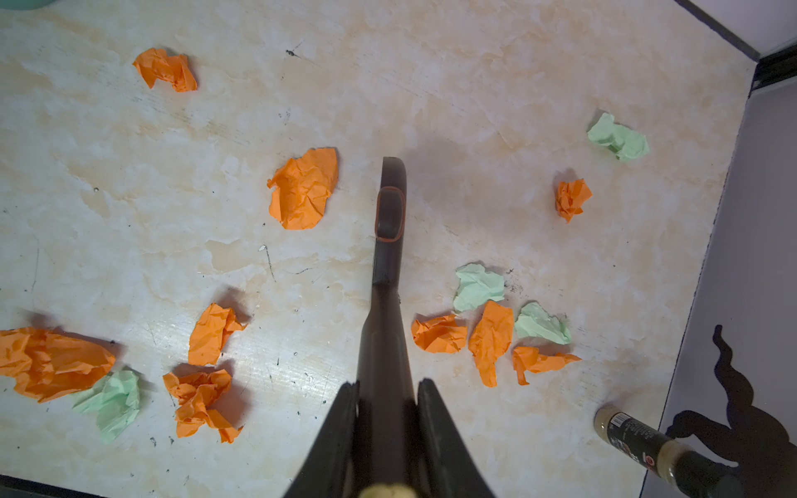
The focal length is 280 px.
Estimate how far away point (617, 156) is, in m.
0.340
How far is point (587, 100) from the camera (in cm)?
33.9
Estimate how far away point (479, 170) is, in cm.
31.1
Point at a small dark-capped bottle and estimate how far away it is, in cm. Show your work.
Pixel: (690, 472)
Edges: (658, 475), (676, 441)
Apparent size = sqrt((676 - 658)^2 + (475 - 441)^2) = 38 px
Real size: about 3.6 cm
Distance from the camera = focal length * real size / apparent size = 280 * 3.6 / 38 = 26.5 cm
